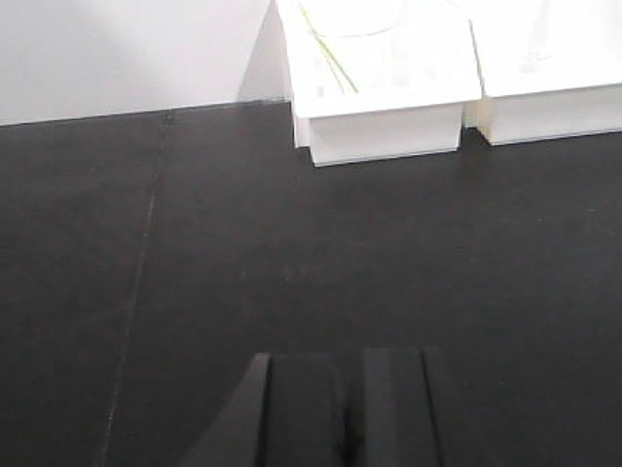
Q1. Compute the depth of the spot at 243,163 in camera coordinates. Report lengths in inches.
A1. It's 25.6 inches away.

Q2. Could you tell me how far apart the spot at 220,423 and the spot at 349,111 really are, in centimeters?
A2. It comes to 50.6 centimeters.

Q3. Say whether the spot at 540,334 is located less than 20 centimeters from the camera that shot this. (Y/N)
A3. N.

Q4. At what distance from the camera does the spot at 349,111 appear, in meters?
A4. 0.585 meters.

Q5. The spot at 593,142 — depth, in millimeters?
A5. Estimated at 625 millimeters.

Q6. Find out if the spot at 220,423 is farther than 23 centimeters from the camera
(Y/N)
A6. N.

